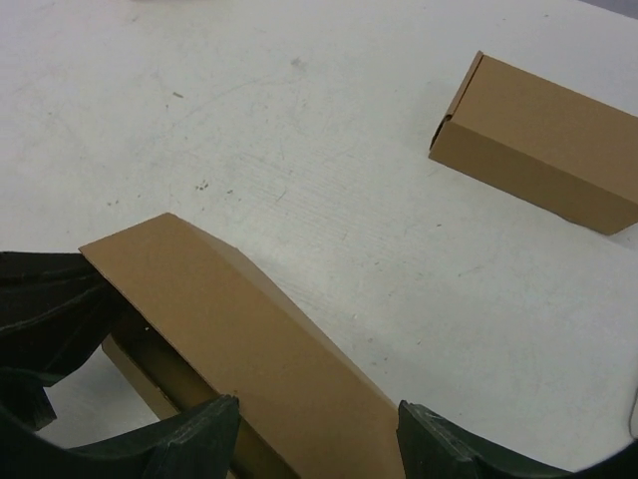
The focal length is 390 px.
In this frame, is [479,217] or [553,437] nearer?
[553,437]

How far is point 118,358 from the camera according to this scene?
0.234 m

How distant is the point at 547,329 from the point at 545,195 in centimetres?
11.6

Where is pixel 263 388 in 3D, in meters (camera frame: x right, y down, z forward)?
(-0.021, 0.059, 0.154)

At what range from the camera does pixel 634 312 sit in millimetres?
321

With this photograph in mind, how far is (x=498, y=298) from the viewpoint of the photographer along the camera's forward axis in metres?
0.323

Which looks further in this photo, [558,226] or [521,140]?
[558,226]

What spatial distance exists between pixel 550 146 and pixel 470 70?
0.099m

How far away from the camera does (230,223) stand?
1.122ft

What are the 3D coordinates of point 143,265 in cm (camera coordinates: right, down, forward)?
(-8.1, 1.3, 18.2)

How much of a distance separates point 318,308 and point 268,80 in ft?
0.802

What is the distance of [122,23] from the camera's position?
433 millimetres

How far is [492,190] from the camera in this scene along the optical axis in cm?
36.4

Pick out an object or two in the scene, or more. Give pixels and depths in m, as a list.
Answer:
- slanted lid panel (260,340): 0.171 m

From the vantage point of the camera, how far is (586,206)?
0.331m

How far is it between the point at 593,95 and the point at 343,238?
32.0 centimetres

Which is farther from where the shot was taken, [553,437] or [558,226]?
[558,226]

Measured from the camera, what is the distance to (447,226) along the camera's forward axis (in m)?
0.348
